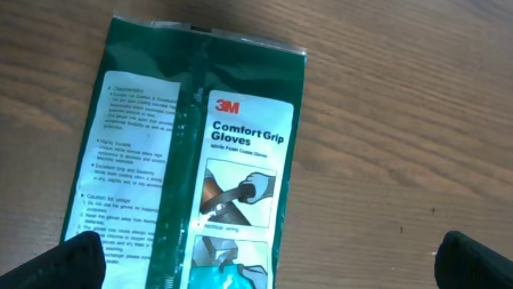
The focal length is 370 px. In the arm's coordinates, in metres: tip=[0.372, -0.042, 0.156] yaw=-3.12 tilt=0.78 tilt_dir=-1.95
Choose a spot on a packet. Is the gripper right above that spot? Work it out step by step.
Packet: at (181, 183)
Going straight down, the gripper lands at: (178, 229)
Offset right in the image ≈ 0.000 m
Offset up in the image ≈ 0.028 m
Image right, in the arm's axes = (cos(yaw), sin(yaw)) = (cos(-3.12), sin(-3.12)) = (-1.000, -0.022)
Image up, in the arm's axes = (-sin(yaw), cos(yaw)) = (0.022, -1.000)
Move = offset right × image right + offset up × image up = 0.000 × (-1.000, -0.022) + 0.028 × (0.022, -1.000) = (0.001, -0.028) m
Target = tip + move = (0.372, -0.042) + (0.001, -0.028) = (0.373, -0.070) m
Distance to move = √(0.001² + (-0.028)²) = 0.028 m
Lined up (within 0.02 m)? 0.028 ≥ 0.02, so no
